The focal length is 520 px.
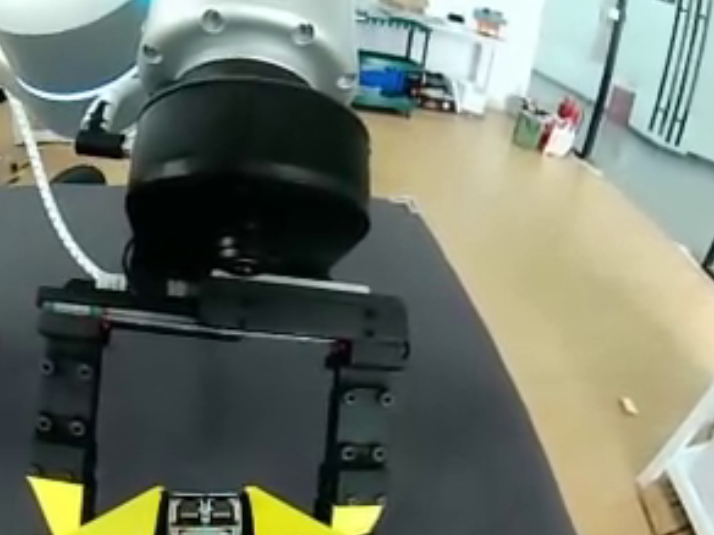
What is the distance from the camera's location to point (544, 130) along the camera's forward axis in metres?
3.675

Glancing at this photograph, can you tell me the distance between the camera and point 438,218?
2.375m

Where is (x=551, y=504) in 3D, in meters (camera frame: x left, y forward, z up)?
(-0.157, 0.343, -0.170)

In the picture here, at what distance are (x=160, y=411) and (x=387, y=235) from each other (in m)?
0.352

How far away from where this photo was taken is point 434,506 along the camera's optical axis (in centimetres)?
32.6

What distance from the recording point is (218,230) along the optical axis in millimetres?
136

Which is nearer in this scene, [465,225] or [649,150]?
[465,225]

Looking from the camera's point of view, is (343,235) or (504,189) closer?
(343,235)

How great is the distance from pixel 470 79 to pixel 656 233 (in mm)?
2061

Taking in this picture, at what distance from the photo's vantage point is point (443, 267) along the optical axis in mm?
581

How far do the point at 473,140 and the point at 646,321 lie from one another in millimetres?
1887

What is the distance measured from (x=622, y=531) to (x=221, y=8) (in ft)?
4.888

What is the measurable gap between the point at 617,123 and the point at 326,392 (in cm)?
409.0

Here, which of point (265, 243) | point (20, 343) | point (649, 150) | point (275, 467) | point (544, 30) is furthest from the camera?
point (544, 30)

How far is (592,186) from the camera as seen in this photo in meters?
3.301

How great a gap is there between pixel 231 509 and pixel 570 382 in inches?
67.36

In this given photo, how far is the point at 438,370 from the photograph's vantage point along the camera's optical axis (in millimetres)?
442

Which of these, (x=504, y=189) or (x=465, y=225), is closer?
(x=465, y=225)

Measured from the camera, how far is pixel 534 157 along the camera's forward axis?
3.487 metres

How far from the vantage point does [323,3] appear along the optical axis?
188mm

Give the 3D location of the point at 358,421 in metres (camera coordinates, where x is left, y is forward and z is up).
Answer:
(-0.002, 0.178, -0.054)

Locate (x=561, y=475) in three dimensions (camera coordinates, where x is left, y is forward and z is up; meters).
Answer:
(-0.597, 1.279, -0.546)

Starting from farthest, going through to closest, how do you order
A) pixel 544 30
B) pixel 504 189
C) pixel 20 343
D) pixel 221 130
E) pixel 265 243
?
1. pixel 544 30
2. pixel 504 189
3. pixel 20 343
4. pixel 265 243
5. pixel 221 130
